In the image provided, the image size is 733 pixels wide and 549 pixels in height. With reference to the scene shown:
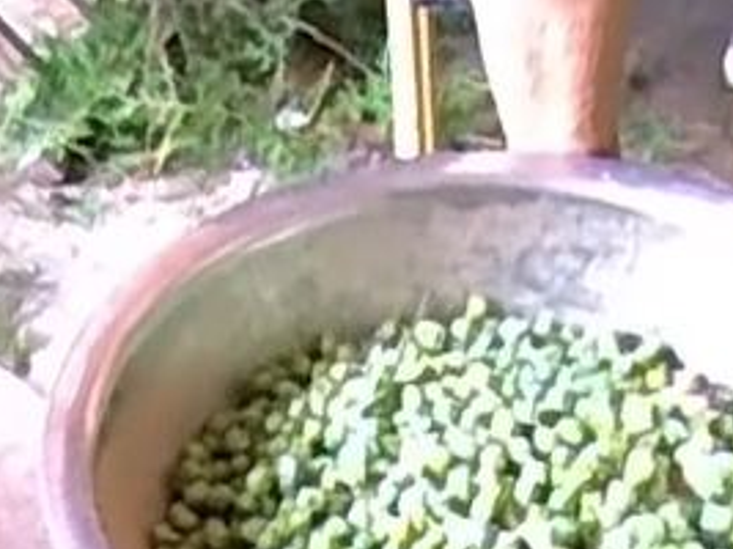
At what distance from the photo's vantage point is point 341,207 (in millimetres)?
976

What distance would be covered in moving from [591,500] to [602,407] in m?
0.065

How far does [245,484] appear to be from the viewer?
873 millimetres

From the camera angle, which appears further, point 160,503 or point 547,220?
point 547,220

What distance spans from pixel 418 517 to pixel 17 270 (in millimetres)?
414

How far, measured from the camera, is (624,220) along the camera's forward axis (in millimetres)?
963

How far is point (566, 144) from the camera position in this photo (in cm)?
98.2

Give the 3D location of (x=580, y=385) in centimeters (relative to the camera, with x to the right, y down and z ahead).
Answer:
(12.1, 6.3, 90.5)

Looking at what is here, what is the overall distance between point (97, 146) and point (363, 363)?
1.191 feet

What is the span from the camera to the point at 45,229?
3.734ft

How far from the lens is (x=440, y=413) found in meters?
0.890

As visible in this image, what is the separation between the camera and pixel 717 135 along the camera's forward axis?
122.1 cm

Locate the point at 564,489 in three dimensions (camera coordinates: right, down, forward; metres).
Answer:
(0.104, 0.114, 0.843)

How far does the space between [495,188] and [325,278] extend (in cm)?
11.8

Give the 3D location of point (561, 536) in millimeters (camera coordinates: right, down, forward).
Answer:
(100, 135, 823)

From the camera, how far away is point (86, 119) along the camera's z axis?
1206 millimetres

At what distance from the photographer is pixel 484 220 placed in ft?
3.204

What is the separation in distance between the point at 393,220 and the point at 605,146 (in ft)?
0.447

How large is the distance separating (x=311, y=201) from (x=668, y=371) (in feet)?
0.762
